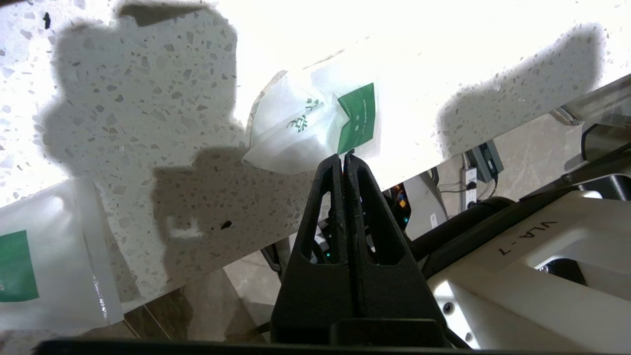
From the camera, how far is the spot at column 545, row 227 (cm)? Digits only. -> 29.1
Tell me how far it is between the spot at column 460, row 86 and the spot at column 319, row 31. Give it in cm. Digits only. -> 9.5
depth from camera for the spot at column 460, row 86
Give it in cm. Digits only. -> 19.6
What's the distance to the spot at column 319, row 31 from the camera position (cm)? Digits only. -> 16.2
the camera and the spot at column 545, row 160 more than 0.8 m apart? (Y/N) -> Y
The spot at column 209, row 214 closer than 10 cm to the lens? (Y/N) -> N
